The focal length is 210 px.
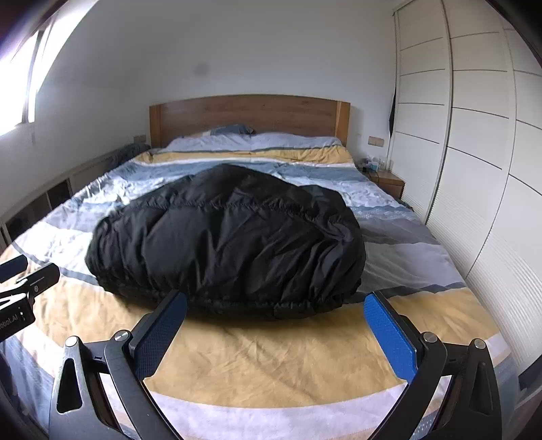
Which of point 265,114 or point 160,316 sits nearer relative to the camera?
point 160,316

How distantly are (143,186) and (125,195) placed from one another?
0.12 meters

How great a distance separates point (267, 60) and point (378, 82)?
104.2 cm

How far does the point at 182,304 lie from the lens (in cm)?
10.0

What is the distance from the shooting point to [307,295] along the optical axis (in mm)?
273

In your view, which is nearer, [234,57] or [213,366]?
[213,366]

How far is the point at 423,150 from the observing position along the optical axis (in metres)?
1.25

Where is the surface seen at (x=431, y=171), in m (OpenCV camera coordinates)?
(1.171, -0.441, 1.203)

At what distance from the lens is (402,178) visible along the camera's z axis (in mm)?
1595

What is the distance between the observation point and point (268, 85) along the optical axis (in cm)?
148.9

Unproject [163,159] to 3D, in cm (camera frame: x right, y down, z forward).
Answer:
(-82.3, -52.2, 131.4)

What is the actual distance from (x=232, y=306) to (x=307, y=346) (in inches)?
5.03

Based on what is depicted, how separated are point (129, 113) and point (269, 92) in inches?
56.73

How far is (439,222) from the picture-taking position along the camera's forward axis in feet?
3.79

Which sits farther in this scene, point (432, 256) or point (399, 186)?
point (399, 186)

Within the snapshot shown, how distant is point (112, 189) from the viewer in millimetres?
794

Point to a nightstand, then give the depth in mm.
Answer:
[390,181], 1514 mm

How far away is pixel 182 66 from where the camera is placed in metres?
1.34
